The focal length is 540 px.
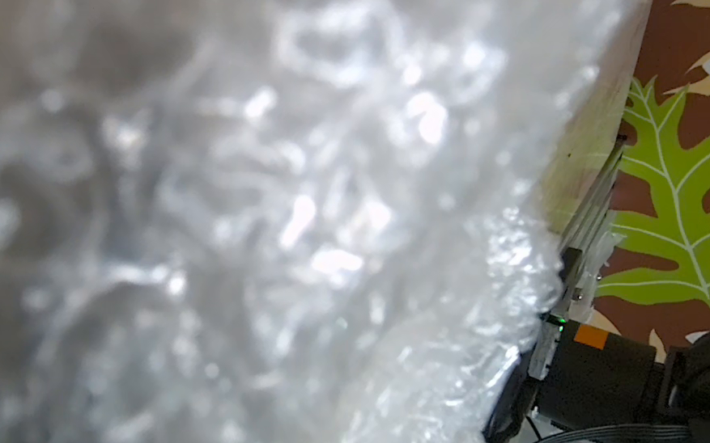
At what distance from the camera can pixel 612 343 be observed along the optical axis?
371 millimetres

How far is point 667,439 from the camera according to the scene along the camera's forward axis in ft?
1.12

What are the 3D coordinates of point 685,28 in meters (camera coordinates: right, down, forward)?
(0.281, -0.159, 0.569)

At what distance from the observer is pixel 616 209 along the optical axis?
64.8 centimetres

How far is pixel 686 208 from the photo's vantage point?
0.62 m

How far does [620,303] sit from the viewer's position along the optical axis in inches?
26.92

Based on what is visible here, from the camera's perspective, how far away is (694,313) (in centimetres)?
65.0

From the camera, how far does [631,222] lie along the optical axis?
64.5cm

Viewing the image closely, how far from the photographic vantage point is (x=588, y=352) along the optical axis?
14.55 inches

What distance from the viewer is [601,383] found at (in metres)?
0.36
